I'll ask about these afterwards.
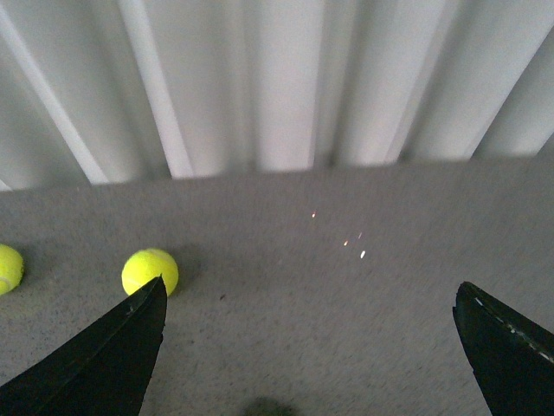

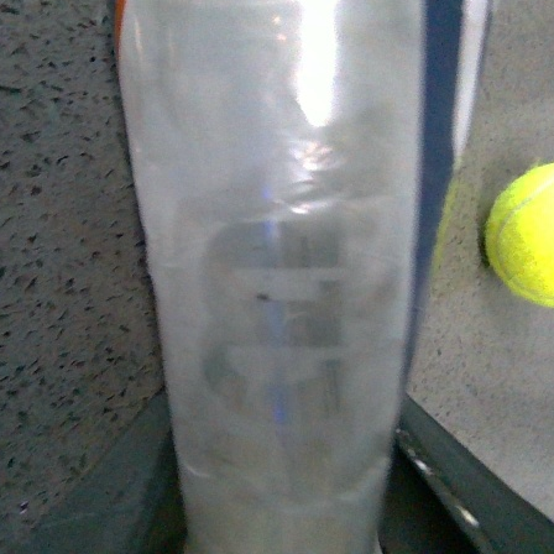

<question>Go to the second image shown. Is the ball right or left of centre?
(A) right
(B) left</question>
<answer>A</answer>
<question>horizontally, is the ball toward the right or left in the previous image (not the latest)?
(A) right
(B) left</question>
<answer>B</answer>
